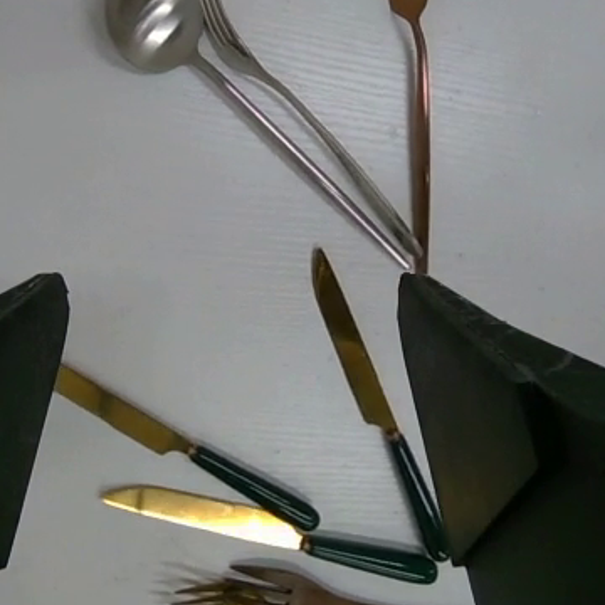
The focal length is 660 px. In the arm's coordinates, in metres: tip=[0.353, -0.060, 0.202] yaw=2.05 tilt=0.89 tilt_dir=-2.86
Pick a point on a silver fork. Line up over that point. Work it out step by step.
Silver fork: pixel (224, 37)
Where the gripper would land: (157, 239)
Gap right in the image: about 0.035 m
Gap up in the image: about 0.101 m
Image right, in the arm's axes = (cos(yaw), sin(yaw)) = (cos(2.05), sin(2.05)) = (-0.461, 0.887)
Image up, in the arm's axes = (-sin(yaw), cos(yaw)) = (-0.887, -0.461)
Move = gap right * image right + gap up * image up = 0.035 * (-0.461, 0.887) + 0.101 * (-0.887, -0.461) = (-0.106, -0.016) m
New position = tip + move = (0.353, -0.060) + (-0.106, -0.016) = (0.247, -0.076) m
Distance to move = sqrt((-0.106)^2 + (-0.016)^2) = 0.107 m
Lined up already (within 0.02 m)? 0.107 >= 0.02, so no
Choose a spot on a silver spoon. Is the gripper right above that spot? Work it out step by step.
Silver spoon: pixel (153, 5)
Where the gripper would land: (157, 239)
Gap right in the image: about -0.002 m
Gap up in the image: about 0.108 m
Image right, in the arm's axes = (cos(yaw), sin(yaw)) = (cos(2.05), sin(2.05)) = (-0.461, 0.887)
Image up, in the arm's axes = (-sin(yaw), cos(yaw)) = (-0.887, -0.461)
Move = gap right * image right + gap up * image up = -0.002 * (-0.461, 0.887) + 0.108 * (-0.887, -0.461) = (-0.095, -0.052) m
New position = tip + move = (0.353, -0.060) + (-0.095, -0.052) = (0.258, -0.112) m
Distance to move = sqrt((-0.095)^2 + (-0.052)^2) = 0.108 m
Lined up (within 0.02 m)? 0.108 >= 0.02, so no
